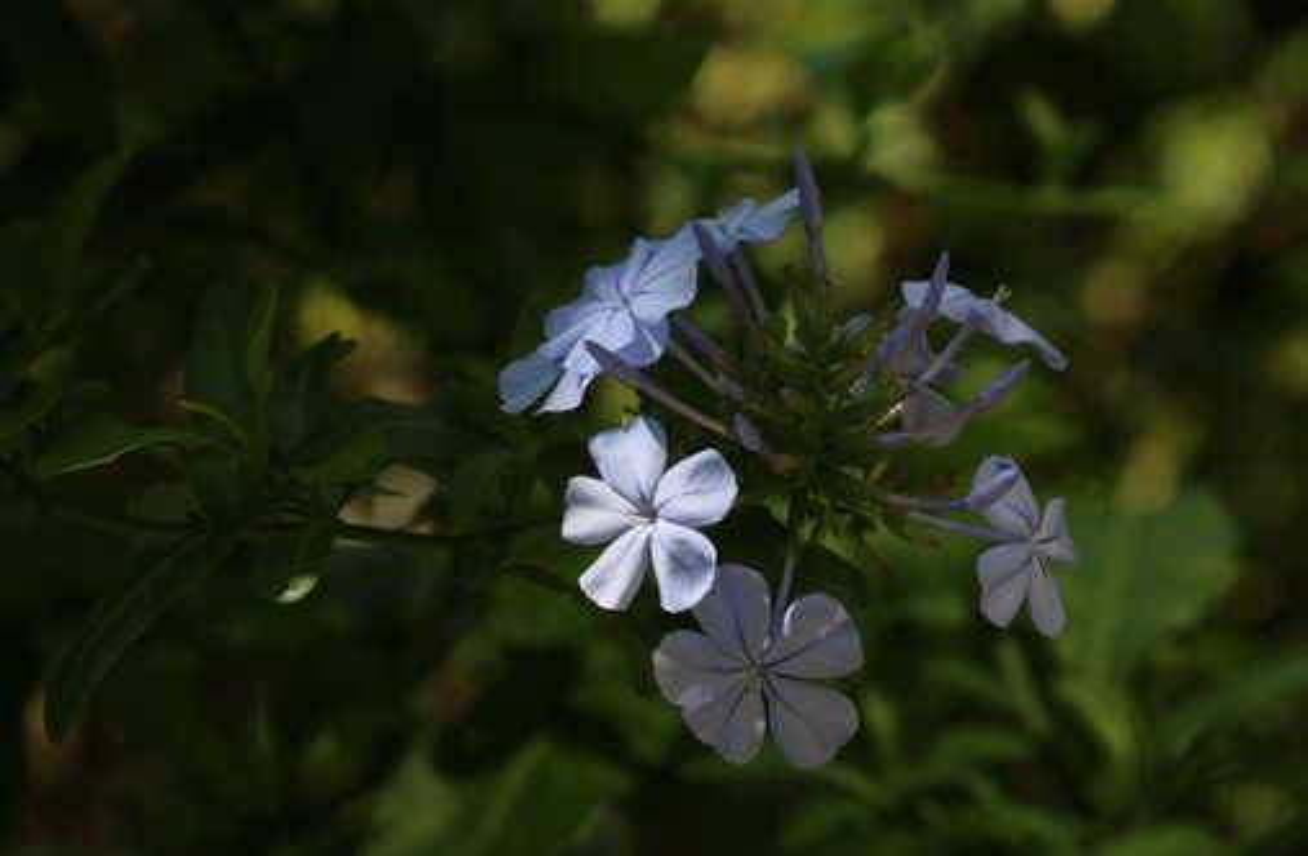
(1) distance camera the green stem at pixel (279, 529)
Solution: Somewhere near 0.45 metres.
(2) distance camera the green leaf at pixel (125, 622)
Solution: Somewhere near 0.43 metres.
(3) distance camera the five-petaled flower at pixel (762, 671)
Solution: Somewhere near 0.41 metres.
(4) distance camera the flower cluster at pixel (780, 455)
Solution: Somewhere near 0.42 metres.
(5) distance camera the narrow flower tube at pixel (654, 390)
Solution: Somewhere near 0.42 metres.
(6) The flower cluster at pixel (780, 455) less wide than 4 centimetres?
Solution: No
